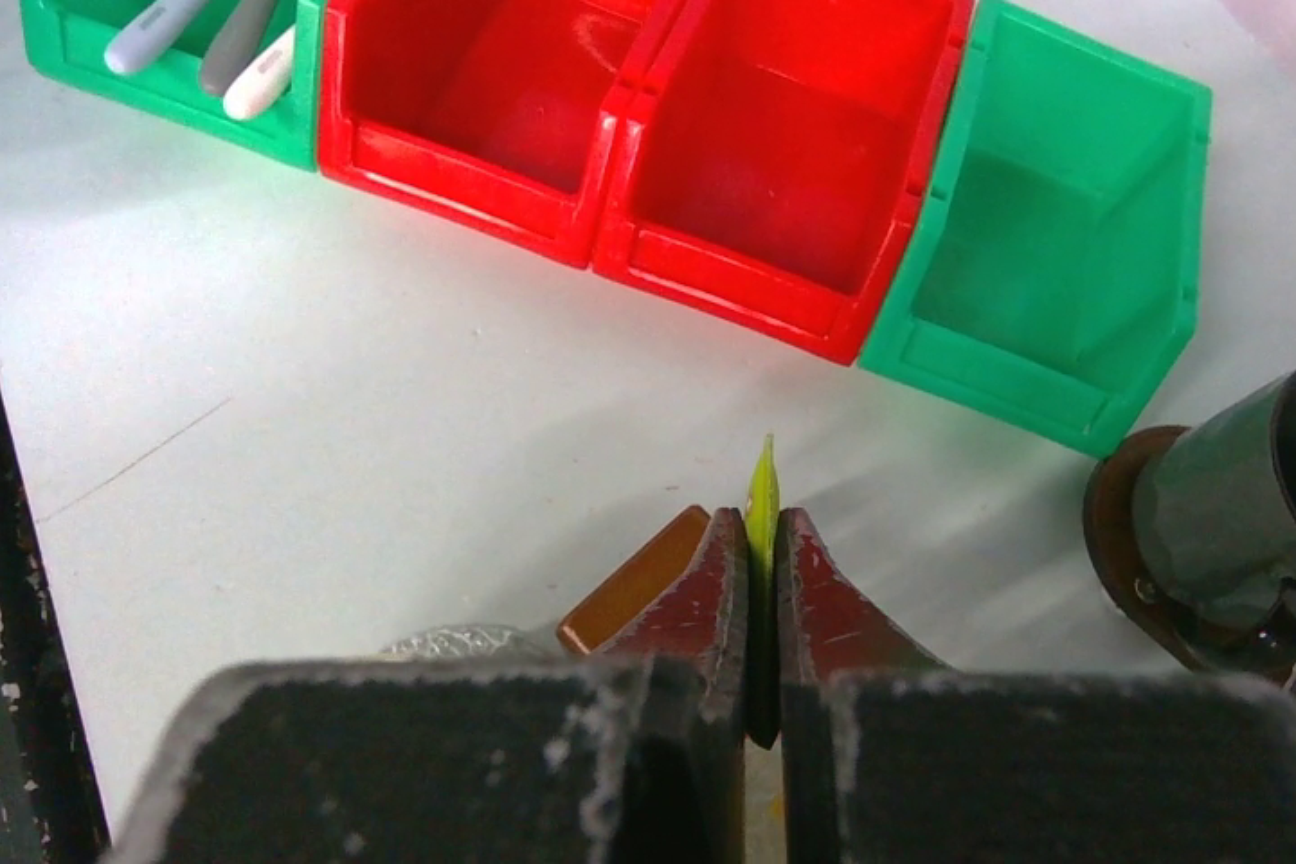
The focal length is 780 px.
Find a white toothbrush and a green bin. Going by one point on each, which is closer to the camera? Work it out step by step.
White toothbrush: pixel (263, 80), depth ~ 30.1 cm
Green bin: pixel (1037, 310), depth ~ 38.6 cm
Comparison: 30.1 < 38.6
Answer: white toothbrush
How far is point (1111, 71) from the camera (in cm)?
36.6
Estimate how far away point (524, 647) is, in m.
0.292
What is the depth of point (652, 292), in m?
0.333
